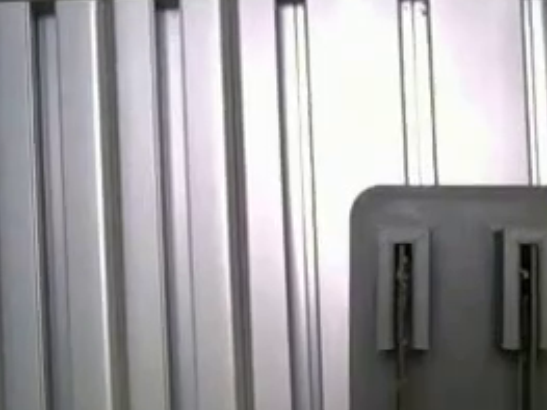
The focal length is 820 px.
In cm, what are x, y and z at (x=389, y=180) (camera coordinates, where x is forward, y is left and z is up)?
(26.4, -3.8, 0.8)

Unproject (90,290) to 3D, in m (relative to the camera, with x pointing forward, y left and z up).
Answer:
(0.276, 0.058, -0.028)

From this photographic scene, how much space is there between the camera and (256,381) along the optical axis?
265 millimetres

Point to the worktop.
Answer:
(161, 404)

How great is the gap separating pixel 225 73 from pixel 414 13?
65 millimetres

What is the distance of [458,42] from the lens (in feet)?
0.872

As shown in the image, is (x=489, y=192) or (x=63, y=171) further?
(x=63, y=171)

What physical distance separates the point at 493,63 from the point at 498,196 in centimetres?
4.5

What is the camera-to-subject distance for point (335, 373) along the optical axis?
0.259 metres

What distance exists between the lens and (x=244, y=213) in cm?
27.2

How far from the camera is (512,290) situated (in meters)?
0.225

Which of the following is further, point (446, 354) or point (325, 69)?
point (325, 69)

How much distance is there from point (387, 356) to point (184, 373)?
0.067 metres

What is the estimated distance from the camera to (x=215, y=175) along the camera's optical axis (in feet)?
0.899

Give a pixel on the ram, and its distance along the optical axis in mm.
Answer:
[523, 404], 236 mm

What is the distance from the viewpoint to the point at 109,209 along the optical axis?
0.278m

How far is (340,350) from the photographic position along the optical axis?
0.852ft

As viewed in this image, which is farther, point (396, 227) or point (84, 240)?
point (84, 240)

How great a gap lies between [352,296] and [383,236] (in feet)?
0.104
